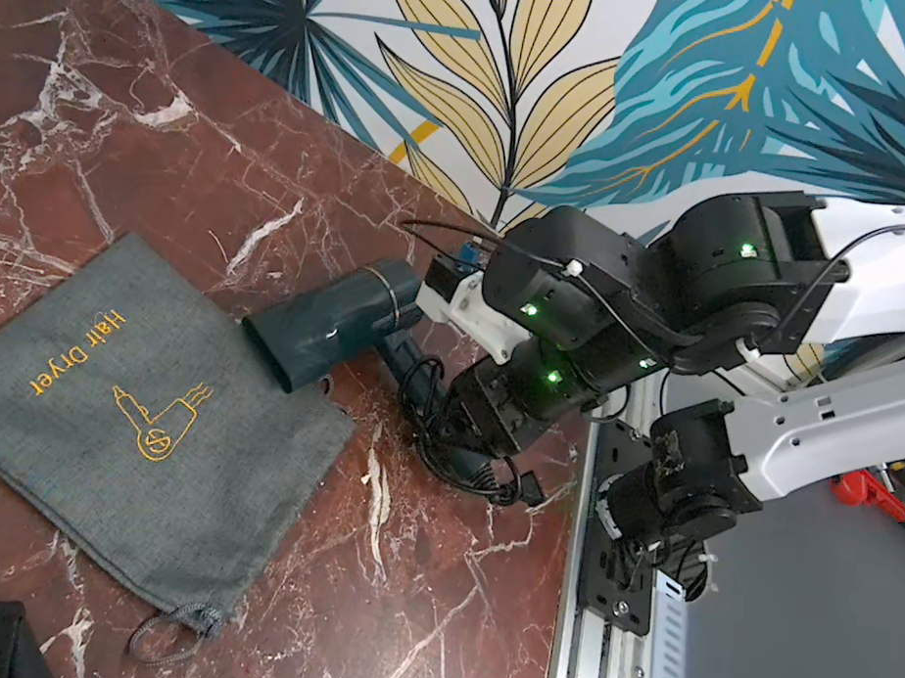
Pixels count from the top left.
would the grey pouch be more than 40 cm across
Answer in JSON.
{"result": false}

